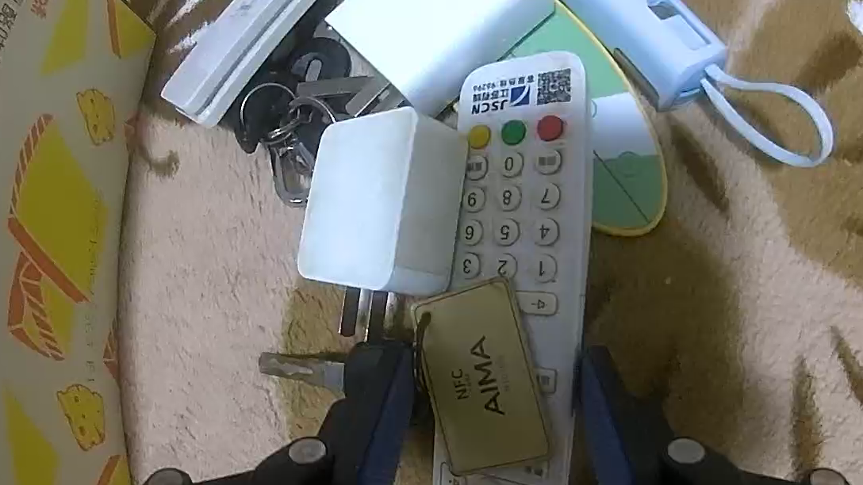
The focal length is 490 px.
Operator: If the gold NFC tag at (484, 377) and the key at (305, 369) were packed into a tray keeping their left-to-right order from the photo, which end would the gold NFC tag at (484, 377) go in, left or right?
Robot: Right
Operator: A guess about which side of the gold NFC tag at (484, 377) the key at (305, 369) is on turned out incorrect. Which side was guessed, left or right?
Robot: Right
